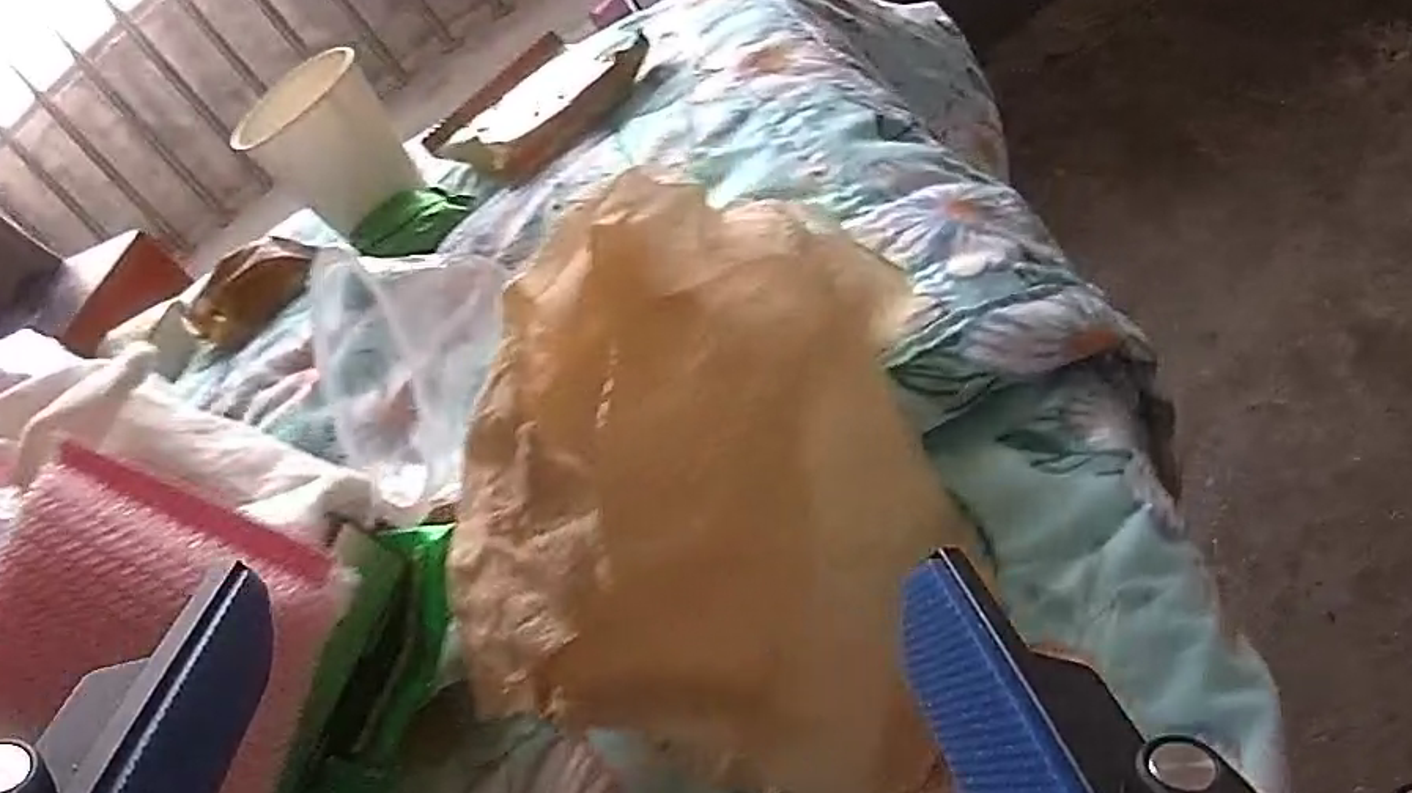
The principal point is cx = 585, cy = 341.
Input: camera frame is x right, y down, z forward. where is the white paper cup, in cm?
Output: (-12.1, -9.0, 43.9)
